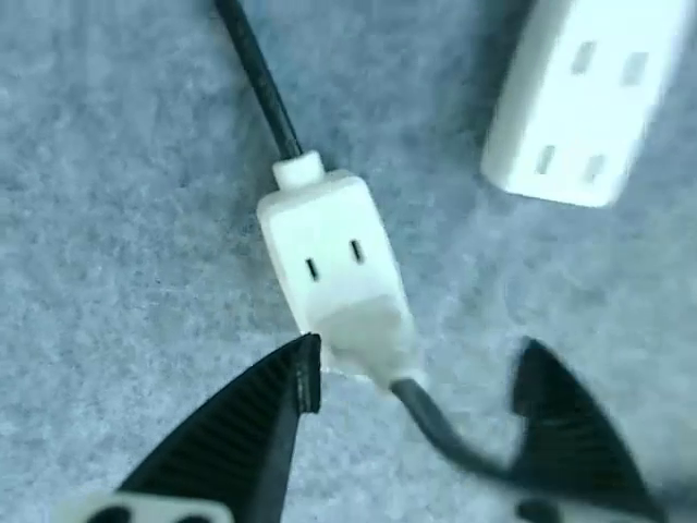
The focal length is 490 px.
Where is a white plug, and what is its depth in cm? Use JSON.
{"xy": [594, 60], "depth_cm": 11.1}
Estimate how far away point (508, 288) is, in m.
0.152
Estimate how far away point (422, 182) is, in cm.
13.8
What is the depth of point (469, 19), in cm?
12.2
